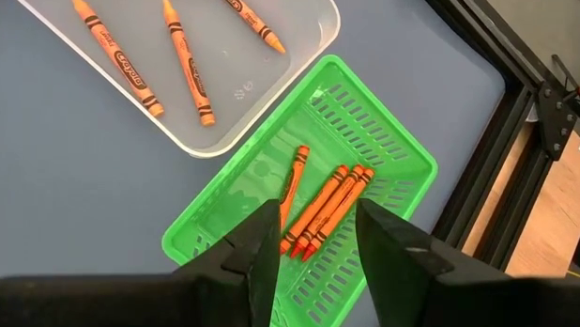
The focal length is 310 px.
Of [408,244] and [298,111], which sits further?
[298,111]

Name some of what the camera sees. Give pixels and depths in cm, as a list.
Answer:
- green bin (387, 154): 23.3 cm

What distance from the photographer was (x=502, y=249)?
0.944 feet

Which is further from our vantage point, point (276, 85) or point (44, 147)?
point (276, 85)

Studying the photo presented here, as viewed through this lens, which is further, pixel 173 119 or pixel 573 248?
pixel 573 248

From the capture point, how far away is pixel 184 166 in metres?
0.213

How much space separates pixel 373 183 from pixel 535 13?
27.6 centimetres

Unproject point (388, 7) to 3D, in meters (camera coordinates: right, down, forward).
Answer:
(0.090, -0.142, 0.276)

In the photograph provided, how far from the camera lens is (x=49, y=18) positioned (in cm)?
19.4

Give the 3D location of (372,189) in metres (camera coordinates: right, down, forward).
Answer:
(0.067, 0.021, 0.249)

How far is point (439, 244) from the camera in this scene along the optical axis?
0.227 ft

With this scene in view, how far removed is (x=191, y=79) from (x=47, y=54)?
0.289 ft

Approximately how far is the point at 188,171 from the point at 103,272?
0.270ft

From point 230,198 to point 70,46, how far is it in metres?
0.139

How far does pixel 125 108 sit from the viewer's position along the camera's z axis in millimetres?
204

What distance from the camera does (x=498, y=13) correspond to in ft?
0.988

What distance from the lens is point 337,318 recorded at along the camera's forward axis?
0.605 ft

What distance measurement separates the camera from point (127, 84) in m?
0.205
